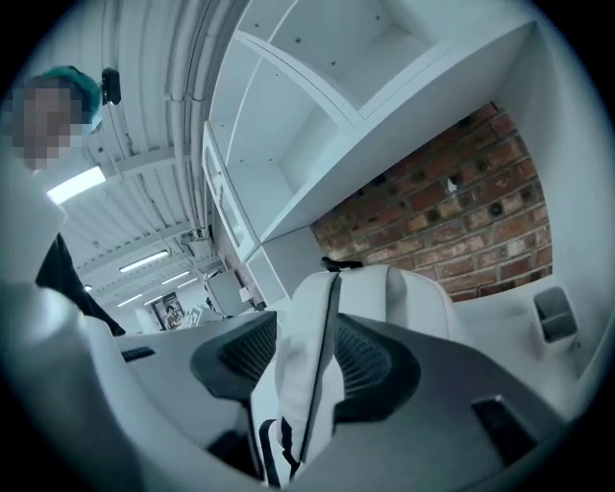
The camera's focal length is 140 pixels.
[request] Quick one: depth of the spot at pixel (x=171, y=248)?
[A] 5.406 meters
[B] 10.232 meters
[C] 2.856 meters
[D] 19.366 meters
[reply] [C]
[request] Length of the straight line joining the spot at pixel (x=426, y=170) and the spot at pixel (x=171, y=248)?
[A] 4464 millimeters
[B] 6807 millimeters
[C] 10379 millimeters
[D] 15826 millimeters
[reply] [A]
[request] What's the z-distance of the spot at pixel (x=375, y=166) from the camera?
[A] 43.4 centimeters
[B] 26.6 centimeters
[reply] [B]
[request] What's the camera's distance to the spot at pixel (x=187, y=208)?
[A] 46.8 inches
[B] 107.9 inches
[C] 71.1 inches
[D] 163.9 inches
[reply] [C]
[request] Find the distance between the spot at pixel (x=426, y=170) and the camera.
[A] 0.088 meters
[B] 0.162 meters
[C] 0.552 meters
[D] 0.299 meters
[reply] [D]
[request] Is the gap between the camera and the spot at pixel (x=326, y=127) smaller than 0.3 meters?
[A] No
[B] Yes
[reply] [A]
